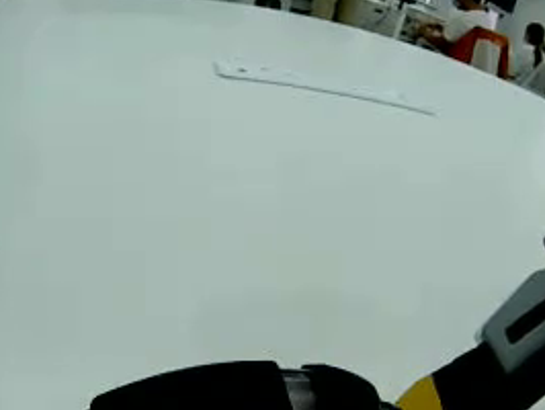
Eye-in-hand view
Query: Which one is more in the foreground, the spot at pixel (480,275) or the spot at pixel (97,263)?
Result: The spot at pixel (97,263)
Query: what is distance of the spot at pixel (37,99) to the camera
Answer in inches.
Result: 12.9 inches
Query: What's the depth of the spot at pixel (386,347) in this frame (inches)?
Result: 7.8 inches
Query: Estimate the camera's range to the spot at pixel (13,283). Answer in inches.
Result: 6.8 inches
Query: How far apart, point to point, are the spot at pixel (97,263) and the spot at pixel (13,283) (inches)?
Result: 1.7 inches
Query: Now find how far the spot at pixel (480,275) is from the spot at pixel (152,56). Answer in inches.
Result: 16.3 inches
